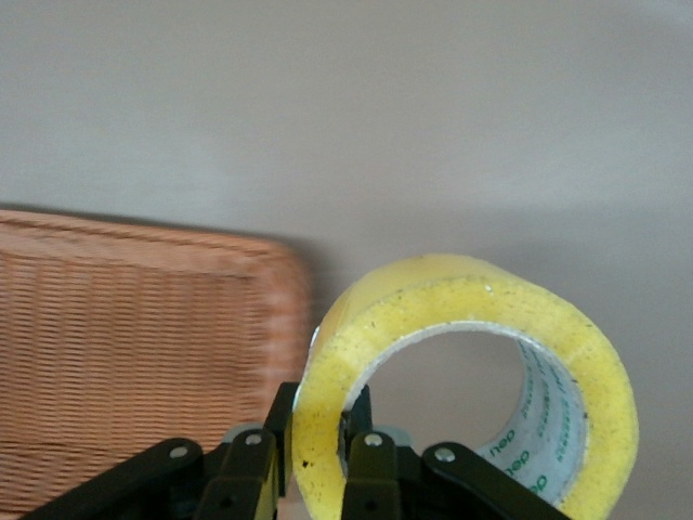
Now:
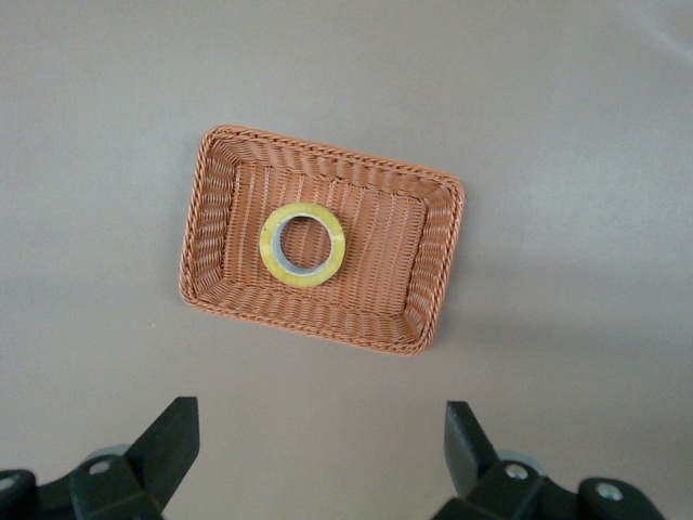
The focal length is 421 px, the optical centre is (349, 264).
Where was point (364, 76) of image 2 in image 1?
[133, 82]
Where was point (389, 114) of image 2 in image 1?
[185, 142]
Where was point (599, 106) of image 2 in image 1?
[532, 95]
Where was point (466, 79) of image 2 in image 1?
[306, 70]
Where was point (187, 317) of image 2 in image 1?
out of view
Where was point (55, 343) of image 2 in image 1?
out of view
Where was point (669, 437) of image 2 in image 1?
out of view
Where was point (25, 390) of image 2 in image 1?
out of view
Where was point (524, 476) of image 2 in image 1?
on the gripper
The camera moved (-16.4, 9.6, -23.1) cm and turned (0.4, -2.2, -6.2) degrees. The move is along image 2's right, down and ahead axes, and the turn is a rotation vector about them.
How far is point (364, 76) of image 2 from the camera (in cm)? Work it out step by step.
Same point in image 1: (133, 82)
Lens distortion: small
Corrected for the turn = (133, 82) rotated by (-0.4, 2.2, 6.2) degrees = (174, 68)
Disparity in x = 174 - 364 = -190 px
Pixels from centre = 174 - 349 = -175 px
Depth = (focal length × move right - pixels from centre × move ahead) / disparity = (421 × (-16.4) - (-175) × (-23.1)) / (-190) = (-6904.4 - 4042.5) / (-190) = -10946.9 / (-190) = 57.6 cm
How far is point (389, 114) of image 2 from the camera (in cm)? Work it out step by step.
Same point in image 1: (185, 142)
Lens distortion: small
Corrected for the turn = (185, 142) rotated by (-0.4, 2.2, 6.2) degrees = (217, 131)
Disparity in x = 217 - 389 = -172 px
Pixels from centre = 217 - 349 = -132 px
Depth = (focal length × move right - pixels from centre × move ahead) / disparity = (421 × (-16.4) - (-132) × (-23.1)) / (-172) = (-6904.4 - 3049.2) / (-172) = -9953.6 / (-172) = 57.9 cm
